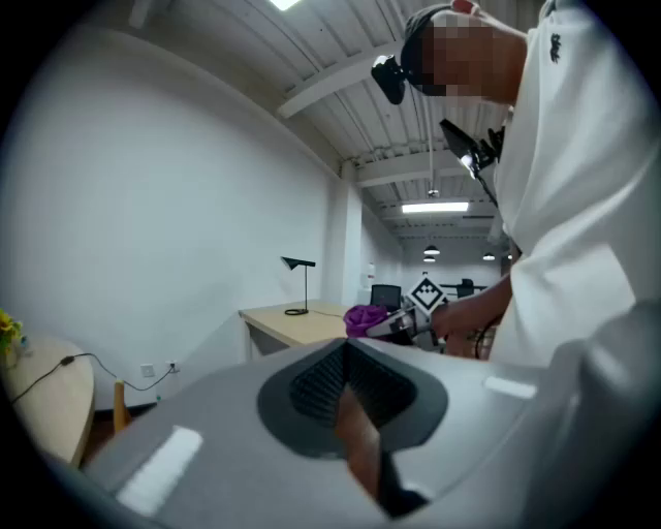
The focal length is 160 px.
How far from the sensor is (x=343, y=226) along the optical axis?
2089 mm

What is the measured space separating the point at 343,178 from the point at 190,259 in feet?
7.021

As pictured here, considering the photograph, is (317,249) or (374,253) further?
(374,253)

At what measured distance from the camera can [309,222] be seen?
5.860 feet

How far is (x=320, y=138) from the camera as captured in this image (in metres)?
1.660

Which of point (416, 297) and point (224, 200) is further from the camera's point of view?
point (224, 200)

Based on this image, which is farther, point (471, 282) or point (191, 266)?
point (471, 282)

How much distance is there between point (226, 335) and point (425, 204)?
9.949ft

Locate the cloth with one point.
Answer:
(365,318)

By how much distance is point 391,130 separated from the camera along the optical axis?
149.8 cm

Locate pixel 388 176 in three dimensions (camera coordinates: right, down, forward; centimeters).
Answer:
(79.2, -124.4, 198.5)

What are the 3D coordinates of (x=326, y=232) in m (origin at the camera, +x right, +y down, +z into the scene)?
(-0.084, -0.412, 2.078)

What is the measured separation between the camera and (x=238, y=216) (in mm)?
1095

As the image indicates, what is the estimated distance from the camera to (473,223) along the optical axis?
3305mm

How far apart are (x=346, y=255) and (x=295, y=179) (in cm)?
114.1

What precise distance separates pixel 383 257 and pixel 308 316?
3649 millimetres

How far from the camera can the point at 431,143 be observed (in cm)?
120.0

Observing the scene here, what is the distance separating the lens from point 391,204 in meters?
3.588
